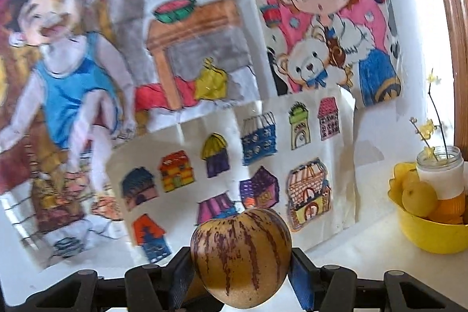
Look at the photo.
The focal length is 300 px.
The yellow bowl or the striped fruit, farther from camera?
yellow bowl

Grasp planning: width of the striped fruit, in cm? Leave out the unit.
4.2

